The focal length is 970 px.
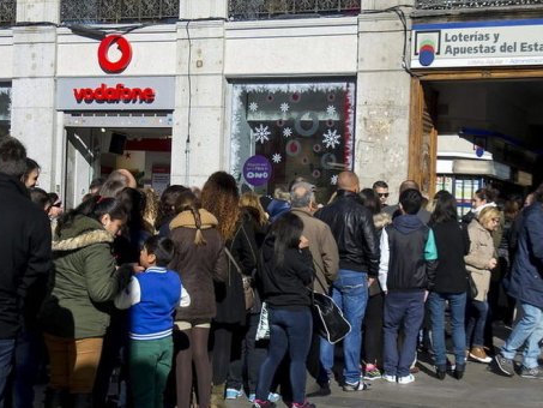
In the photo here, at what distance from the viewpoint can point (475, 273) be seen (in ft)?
36.1

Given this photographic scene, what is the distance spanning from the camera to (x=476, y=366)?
1120 cm

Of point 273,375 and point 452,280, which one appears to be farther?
point 452,280

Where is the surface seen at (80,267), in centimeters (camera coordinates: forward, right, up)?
(676, -134, -44)

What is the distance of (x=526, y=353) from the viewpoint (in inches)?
414

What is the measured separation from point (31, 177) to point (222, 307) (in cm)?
204

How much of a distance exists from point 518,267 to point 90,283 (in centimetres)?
530

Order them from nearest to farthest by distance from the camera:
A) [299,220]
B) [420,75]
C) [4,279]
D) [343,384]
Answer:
[4,279]
[299,220]
[343,384]
[420,75]

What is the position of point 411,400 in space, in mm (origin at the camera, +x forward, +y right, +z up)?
(9348, 1351, -1889)

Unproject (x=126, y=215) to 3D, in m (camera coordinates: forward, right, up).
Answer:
(7.37, -1.11, -0.09)

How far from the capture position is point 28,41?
17383 mm

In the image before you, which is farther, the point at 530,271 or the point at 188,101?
the point at 188,101

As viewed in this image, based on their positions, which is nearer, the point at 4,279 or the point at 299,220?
the point at 4,279

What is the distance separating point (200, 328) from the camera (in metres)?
8.03

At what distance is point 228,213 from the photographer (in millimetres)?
8540

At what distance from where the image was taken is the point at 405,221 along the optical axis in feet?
32.3

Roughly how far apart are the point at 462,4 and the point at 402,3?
3.12ft

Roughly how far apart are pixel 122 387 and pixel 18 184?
3.34m

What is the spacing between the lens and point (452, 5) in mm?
15190

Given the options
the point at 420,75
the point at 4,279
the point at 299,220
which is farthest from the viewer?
the point at 420,75

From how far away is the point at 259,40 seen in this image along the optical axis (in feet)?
53.4

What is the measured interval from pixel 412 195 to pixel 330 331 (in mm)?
1957

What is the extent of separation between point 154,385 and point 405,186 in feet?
15.0
